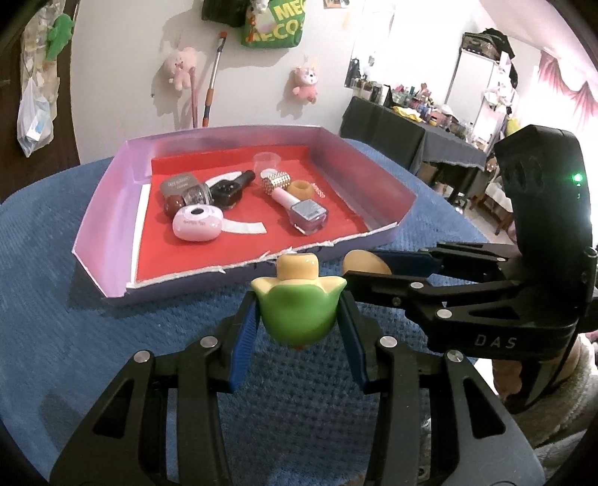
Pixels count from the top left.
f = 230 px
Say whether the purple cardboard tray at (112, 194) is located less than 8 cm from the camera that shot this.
No
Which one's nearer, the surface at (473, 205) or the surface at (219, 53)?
The surface at (219, 53)
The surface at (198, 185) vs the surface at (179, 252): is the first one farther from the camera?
Yes
